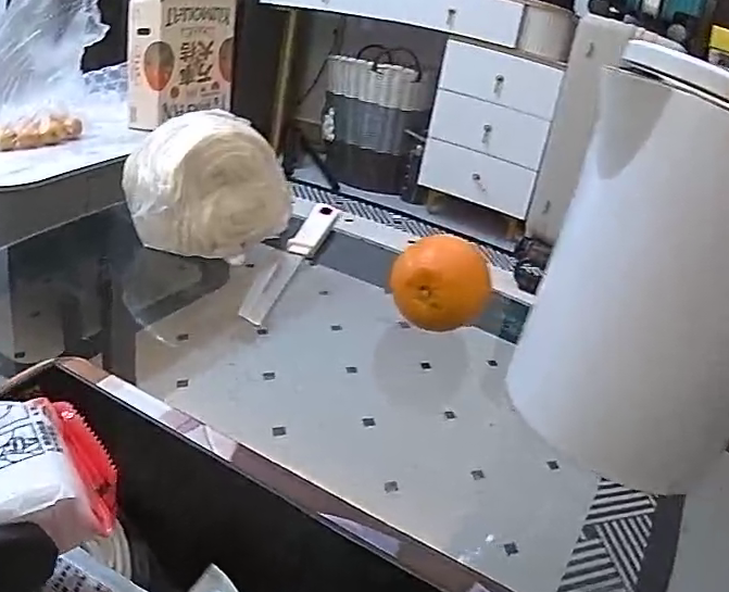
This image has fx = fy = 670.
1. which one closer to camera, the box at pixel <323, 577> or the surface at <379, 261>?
the box at pixel <323, 577>
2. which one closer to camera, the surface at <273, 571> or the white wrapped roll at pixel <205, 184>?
the surface at <273, 571>
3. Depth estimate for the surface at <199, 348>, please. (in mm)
374 millimetres
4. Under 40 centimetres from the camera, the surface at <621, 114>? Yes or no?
yes
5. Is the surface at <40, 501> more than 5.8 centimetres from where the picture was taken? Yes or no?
yes
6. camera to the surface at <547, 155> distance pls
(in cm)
182.8 centimetres
